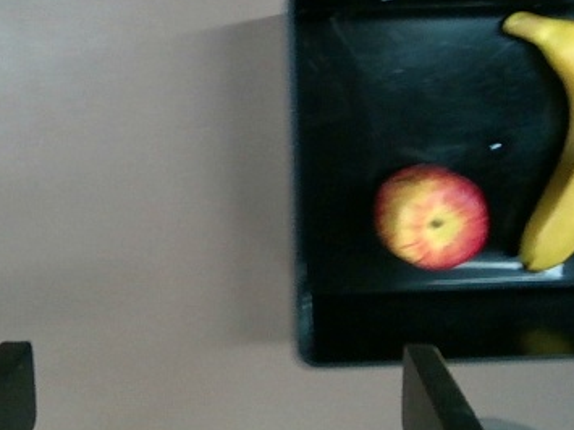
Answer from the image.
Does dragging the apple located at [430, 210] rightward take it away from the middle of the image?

Yes.

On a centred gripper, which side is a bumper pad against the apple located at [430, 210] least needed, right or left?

Left.

